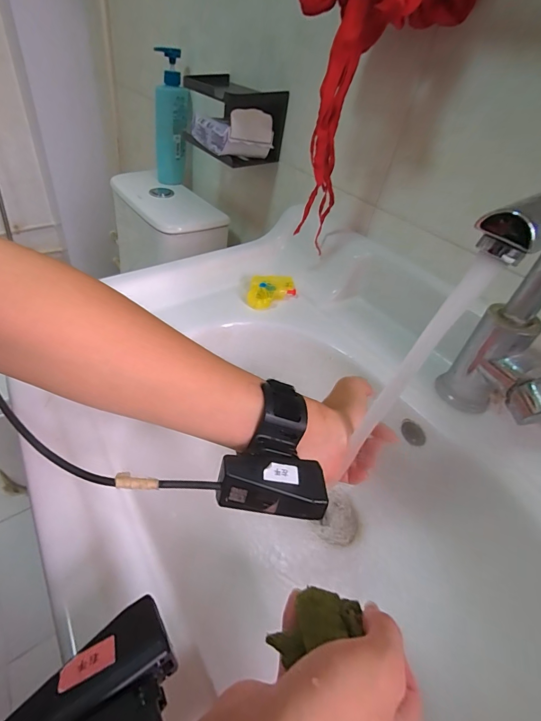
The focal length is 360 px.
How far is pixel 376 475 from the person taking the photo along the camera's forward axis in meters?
0.465

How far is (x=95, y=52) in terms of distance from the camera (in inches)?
40.45

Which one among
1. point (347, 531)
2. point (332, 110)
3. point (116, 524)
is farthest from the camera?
point (347, 531)

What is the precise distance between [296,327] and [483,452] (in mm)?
239

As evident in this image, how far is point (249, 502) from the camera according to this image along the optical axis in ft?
0.808

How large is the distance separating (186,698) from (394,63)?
0.617 meters

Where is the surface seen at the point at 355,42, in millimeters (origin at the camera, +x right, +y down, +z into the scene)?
(82, -314, 325)

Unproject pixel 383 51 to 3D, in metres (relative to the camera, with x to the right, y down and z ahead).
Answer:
(0.135, -0.378, 0.408)

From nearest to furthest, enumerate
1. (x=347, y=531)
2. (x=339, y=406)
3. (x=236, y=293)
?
(x=339, y=406) < (x=347, y=531) < (x=236, y=293)

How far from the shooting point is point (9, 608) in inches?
33.56

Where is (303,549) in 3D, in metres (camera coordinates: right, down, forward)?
(0.030, 0.197, 0.425)

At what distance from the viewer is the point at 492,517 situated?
394mm

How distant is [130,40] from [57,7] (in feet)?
1.393

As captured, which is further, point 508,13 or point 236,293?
point 236,293

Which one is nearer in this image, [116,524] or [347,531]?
[116,524]

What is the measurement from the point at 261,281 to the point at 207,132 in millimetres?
293

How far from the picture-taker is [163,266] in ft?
1.602

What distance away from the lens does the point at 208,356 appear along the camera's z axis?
0.265 metres

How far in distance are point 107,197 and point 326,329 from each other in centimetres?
132.8

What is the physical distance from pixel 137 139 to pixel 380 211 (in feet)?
3.479

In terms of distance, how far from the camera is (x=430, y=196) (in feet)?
1.442

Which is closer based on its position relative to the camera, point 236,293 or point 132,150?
point 236,293

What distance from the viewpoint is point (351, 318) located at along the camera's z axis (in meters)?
0.508
